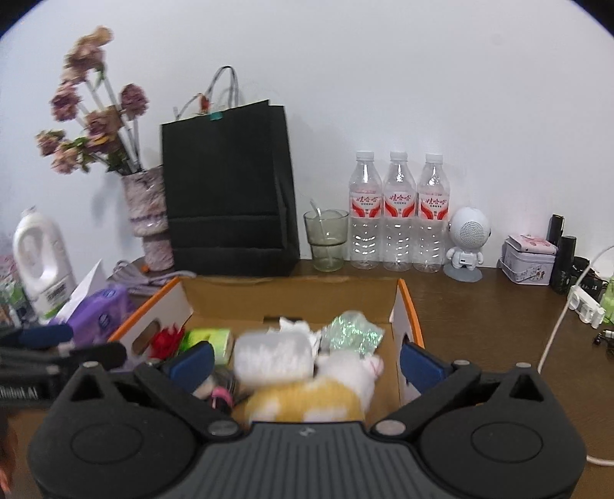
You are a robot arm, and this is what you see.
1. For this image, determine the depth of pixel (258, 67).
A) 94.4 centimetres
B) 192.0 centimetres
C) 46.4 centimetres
C
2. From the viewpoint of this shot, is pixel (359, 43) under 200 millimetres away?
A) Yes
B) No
B
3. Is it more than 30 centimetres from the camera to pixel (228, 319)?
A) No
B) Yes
B
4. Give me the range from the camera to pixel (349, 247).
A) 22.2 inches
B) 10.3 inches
A
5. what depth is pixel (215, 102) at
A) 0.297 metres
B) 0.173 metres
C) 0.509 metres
C
